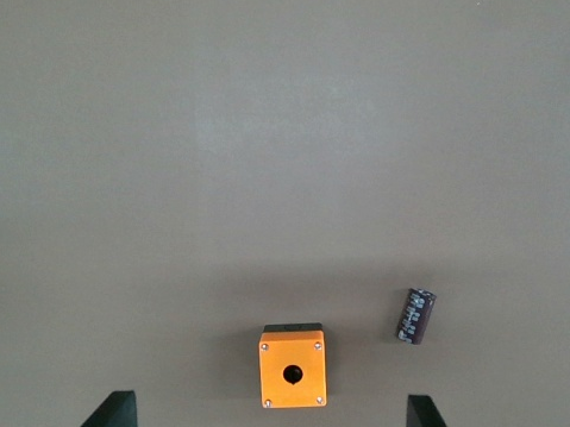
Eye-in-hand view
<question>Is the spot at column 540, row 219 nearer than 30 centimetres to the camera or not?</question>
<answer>No.</answer>
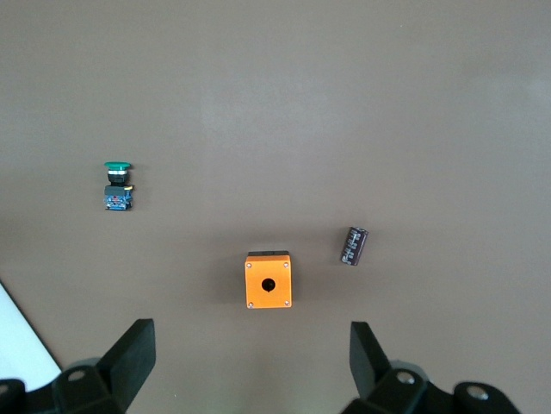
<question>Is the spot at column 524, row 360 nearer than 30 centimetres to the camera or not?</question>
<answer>No.</answer>
